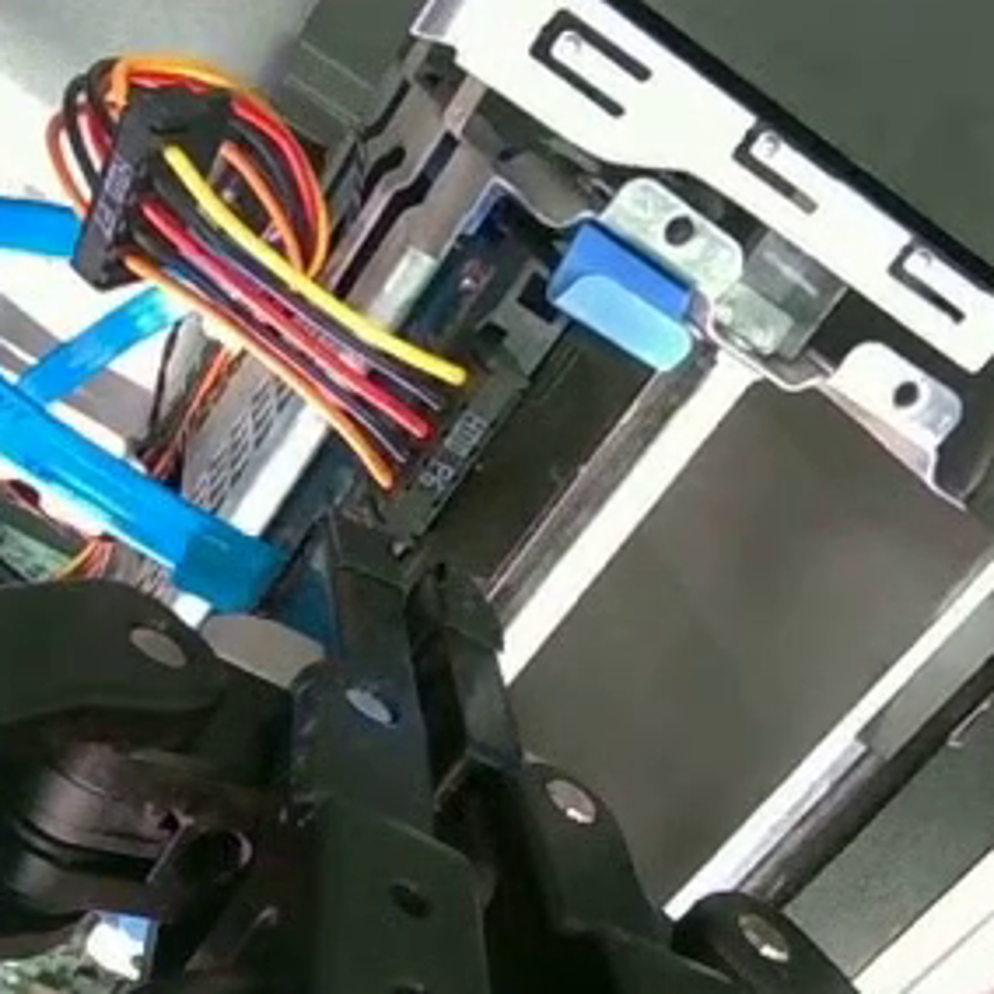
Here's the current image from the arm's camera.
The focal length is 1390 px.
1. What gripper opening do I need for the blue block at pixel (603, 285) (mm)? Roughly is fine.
10
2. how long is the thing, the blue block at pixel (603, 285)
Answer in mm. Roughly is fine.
18
